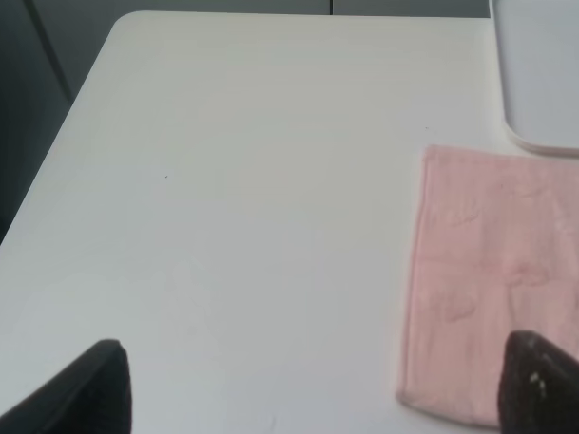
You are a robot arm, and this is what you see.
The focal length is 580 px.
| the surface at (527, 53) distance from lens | 23.3 in |
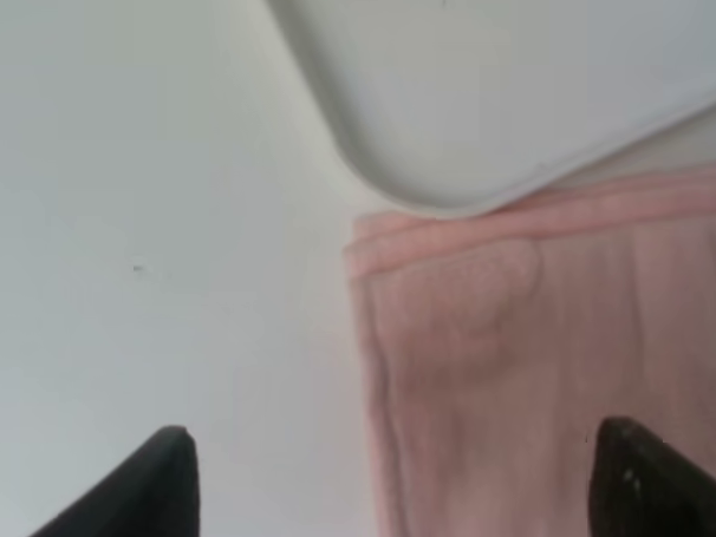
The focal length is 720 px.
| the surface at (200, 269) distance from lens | 8.0 in |
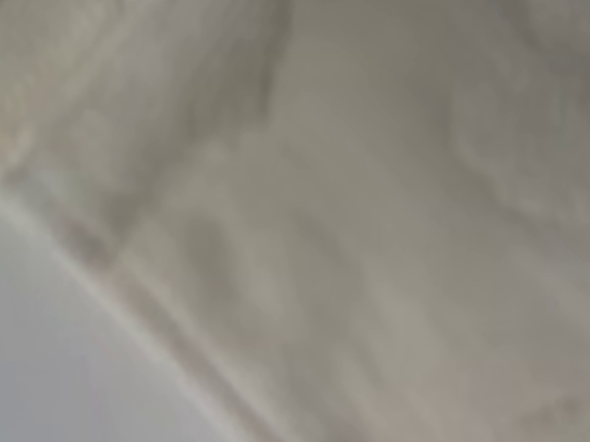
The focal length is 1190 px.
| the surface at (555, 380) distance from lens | 8.0 in |
